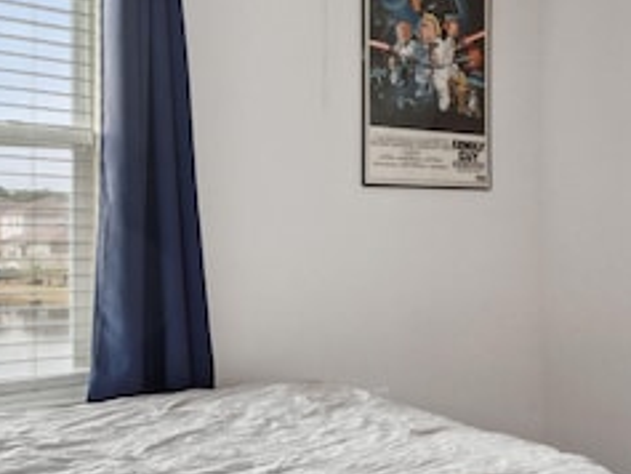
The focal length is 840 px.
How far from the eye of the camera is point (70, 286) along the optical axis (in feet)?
8.51

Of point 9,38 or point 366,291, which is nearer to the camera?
point 9,38

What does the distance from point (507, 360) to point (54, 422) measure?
73.7 inches

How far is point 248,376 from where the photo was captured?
2.76 m

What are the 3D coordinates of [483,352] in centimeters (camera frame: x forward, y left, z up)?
(328, -67, -46)

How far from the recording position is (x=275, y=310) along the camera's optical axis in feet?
9.25

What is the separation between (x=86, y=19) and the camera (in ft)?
8.47

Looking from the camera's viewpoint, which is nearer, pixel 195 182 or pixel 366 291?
pixel 195 182

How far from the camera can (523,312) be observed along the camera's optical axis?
11.2 ft

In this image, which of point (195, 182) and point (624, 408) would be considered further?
point (624, 408)

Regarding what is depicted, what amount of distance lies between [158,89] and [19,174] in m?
0.45

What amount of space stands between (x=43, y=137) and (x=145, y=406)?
833mm

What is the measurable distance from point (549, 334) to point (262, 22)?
1.72m

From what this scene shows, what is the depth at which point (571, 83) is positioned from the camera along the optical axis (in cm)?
328

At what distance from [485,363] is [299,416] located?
141 cm

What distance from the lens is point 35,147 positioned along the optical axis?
2518 mm

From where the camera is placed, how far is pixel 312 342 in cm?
289

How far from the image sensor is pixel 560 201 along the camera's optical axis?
3.34 m

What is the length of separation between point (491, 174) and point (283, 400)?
4.90 ft

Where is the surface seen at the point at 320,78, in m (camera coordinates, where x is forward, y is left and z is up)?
(2.88, -0.03, 0.54)

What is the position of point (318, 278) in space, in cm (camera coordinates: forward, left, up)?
(290, -2, -14)
